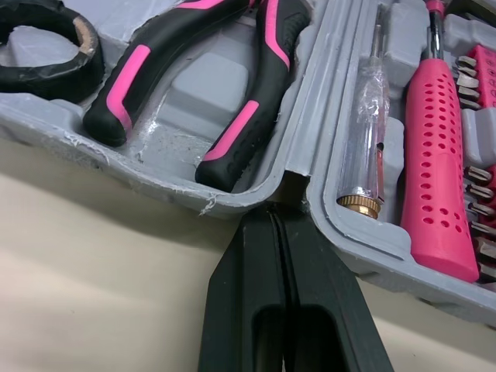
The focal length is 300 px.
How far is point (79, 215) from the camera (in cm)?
8.9
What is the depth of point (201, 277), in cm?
8.8
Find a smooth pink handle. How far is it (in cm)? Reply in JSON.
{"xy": [435, 218], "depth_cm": 9.1}
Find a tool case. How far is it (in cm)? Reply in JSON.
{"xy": [195, 100], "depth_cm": 10.3}
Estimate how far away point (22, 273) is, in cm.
8.1
